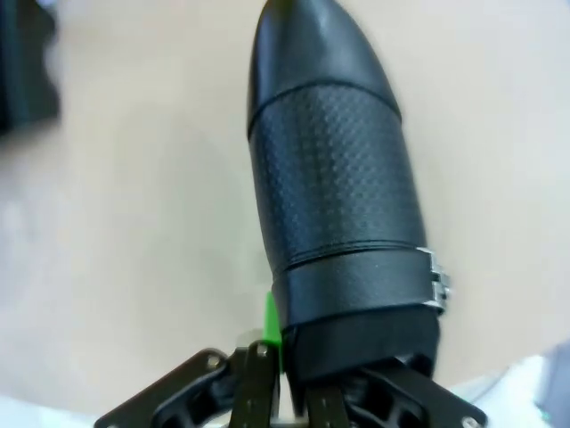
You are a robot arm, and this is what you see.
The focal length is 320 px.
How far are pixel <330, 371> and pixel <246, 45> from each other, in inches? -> Looks like 11.5 inches.
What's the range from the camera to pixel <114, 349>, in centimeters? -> About 31.7 centimeters from the camera.
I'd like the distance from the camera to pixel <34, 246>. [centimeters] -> 30.8 centimeters, roughly.
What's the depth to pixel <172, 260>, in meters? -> Its depth is about 0.303 meters.
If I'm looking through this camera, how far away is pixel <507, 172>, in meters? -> It's about 0.284 meters away.
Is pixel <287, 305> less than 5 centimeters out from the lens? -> no
